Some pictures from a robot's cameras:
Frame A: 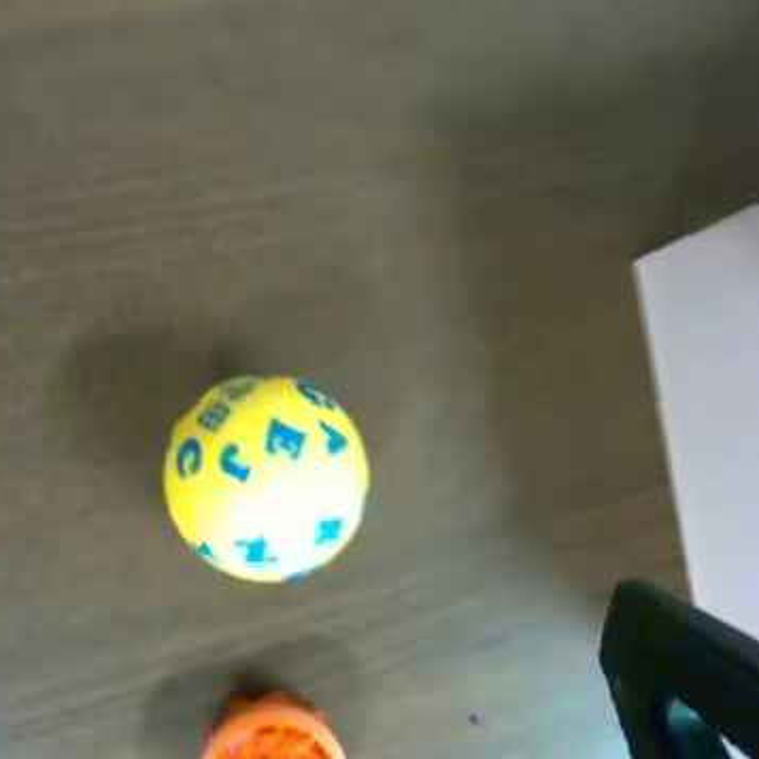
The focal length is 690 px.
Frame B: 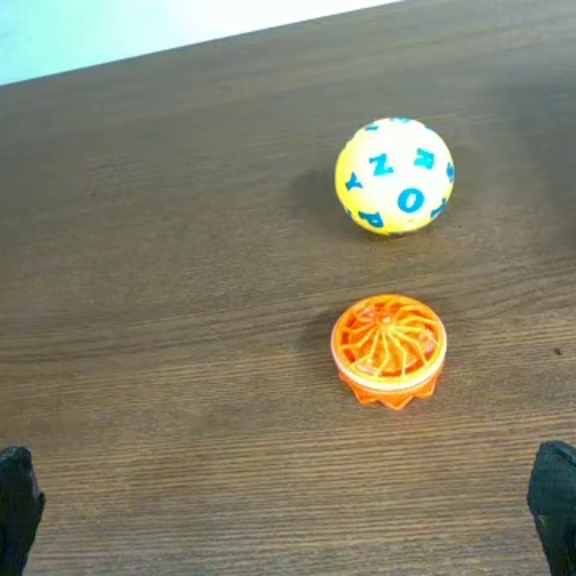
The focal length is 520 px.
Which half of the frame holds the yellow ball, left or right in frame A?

left

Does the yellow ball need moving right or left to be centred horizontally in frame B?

left

